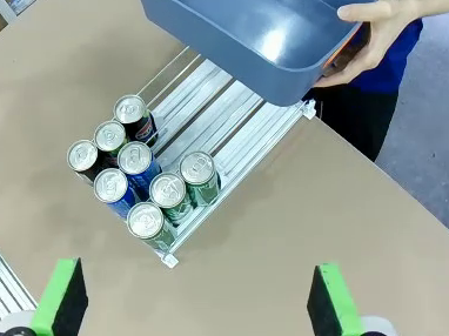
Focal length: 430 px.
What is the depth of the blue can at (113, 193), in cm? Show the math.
Physical size ≈ 4.7 cm
Edges: (106, 203), (126, 177)
Size in the image = √((126 − 106)² + (203 − 177)²) = 33 px
Depth = focal length × physical size / size in the image = 430 × 4.7 / 33 = 61.2 cm
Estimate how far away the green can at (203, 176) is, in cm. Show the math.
Physical size ≈ 4.6 cm
Edges: (185, 184), (216, 172)
Size in the image = √((216 − 185)² + (184 − 172)²) = 33 px
Depth = focal length × physical size / size in the image = 430 × 4.6 / 33 = 59.9 cm
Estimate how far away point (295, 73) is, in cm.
43.8
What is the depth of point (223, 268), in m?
0.68
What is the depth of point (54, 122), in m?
0.83
